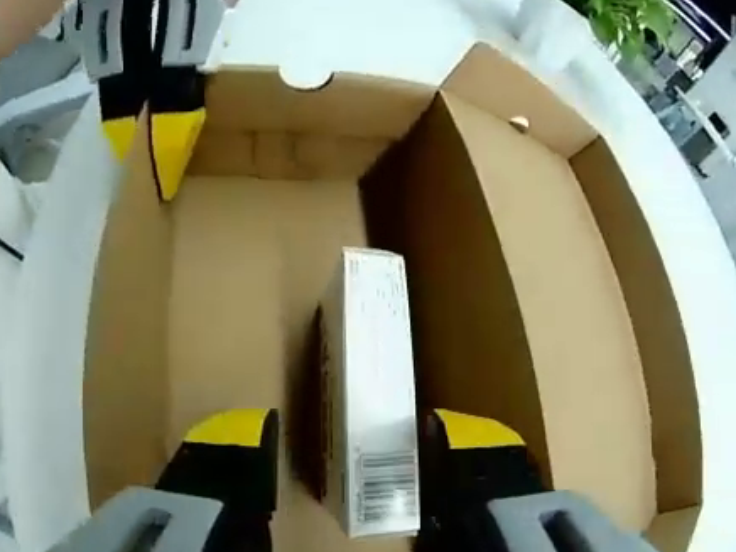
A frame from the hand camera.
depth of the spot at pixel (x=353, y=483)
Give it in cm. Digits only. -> 11.3
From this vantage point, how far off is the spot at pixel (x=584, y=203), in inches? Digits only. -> 9.2
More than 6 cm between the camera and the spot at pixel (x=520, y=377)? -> yes
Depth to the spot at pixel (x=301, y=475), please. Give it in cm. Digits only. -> 16.1
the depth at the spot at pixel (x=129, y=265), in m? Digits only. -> 0.119
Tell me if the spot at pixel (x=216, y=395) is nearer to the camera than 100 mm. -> no
